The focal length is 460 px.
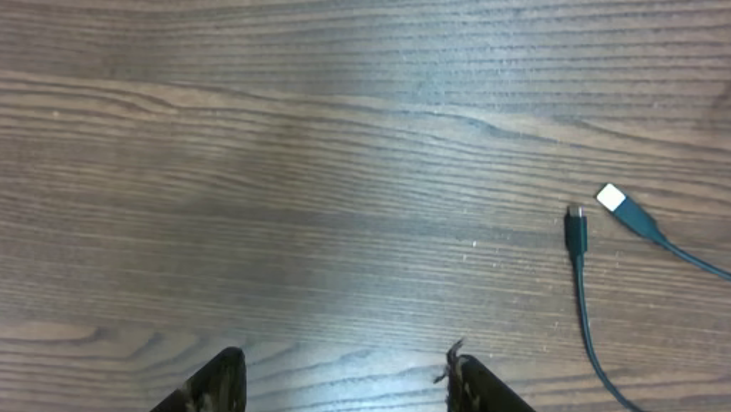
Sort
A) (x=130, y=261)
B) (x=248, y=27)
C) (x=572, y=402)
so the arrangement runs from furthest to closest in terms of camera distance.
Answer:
(x=572, y=402) > (x=130, y=261) > (x=248, y=27)

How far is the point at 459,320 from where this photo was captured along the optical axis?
12.20 inches

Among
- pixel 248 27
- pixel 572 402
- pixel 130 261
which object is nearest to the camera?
pixel 248 27

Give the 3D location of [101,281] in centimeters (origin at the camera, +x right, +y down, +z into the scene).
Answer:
(-17.3, 5.0, 29.7)

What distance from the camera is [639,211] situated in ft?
0.98

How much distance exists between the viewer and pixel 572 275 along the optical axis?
0.31 metres

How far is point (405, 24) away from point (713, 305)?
10.85 inches

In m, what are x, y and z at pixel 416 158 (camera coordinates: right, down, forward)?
(0.032, -0.029, 0.289)

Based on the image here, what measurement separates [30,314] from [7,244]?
49mm

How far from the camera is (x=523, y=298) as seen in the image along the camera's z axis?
308 millimetres

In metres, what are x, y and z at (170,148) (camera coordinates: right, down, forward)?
(-0.121, -0.035, 0.283)

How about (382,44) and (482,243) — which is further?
(482,243)

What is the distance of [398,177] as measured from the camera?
11.46 inches

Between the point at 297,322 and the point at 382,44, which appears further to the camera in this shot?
the point at 297,322

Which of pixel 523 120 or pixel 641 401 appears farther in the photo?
pixel 641 401

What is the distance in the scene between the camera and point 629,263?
30.6 centimetres

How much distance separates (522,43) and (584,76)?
44 mm

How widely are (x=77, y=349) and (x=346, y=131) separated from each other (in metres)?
0.23

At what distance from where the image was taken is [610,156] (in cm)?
29.3

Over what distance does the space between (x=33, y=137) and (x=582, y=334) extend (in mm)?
377

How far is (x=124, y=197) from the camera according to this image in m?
0.29

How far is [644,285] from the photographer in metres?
0.31

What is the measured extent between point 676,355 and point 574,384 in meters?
0.07
